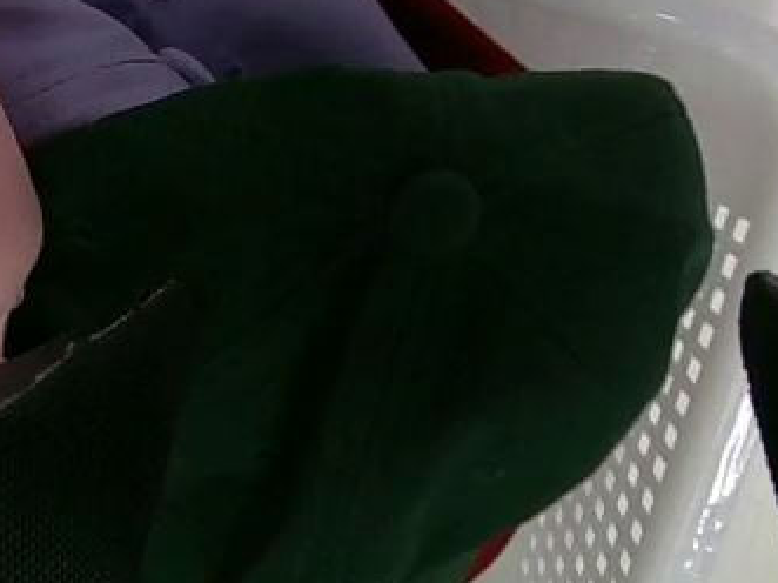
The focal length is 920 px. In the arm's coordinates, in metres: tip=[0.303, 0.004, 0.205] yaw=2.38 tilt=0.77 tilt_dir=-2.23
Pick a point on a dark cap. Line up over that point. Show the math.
Dark cap: at (424, 320)
Where the gripper would land: (475, 270)
Error right in the image ≈ -0.009 m
Error up in the image ≈ -0.009 m
Image right, in the arm's axes = (cos(yaw), sin(yaw)) = (cos(2.38), sin(2.38)) = (-0.724, 0.690)
Image up, in the arm's axes = (-sin(yaw), cos(yaw)) = (-0.690, -0.724)
Move = error right * image right + error up * image up = -0.009 * (-0.724, 0.690) + (-0.009) * (-0.690, -0.724) = (0.013, 0.000) m
Goal = tip + move = (0.303, 0.004) + (0.013, 0.000) = (0.316, 0.004) m
Length of the move = sqrt(0.013^2 + 0.000^2) = 0.013 m
Lined up to begin with (within 0.02 m)? 0.013 < 0.02, so yes
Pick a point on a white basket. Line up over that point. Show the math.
White basket: at (750, 116)
Where the gripper would land: (475, 270)
Error right in the image ≈ 0.064 m
Error up in the image ≈ 0.023 m
Image right, in the arm's axes = (cos(yaw), sin(yaw)) = (cos(2.38), sin(2.38)) = (-0.724, 0.690)
Image up, in the arm's axes = (-sin(yaw), cos(yaw)) = (-0.690, -0.724)
Move = error right * image right + error up * image up = 0.064 * (-0.724, 0.690) + 0.023 * (-0.690, -0.724) = (-0.062, 0.028) m
Goal = tip + move = (0.303, 0.004) + (-0.062, 0.028) = (0.241, 0.032) m
Length of the move = sqrt((-0.062)^2 + 0.028^2) = 0.068 m
Lined up to begin with (within 0.02 m)? 0.068 >= 0.02, so no
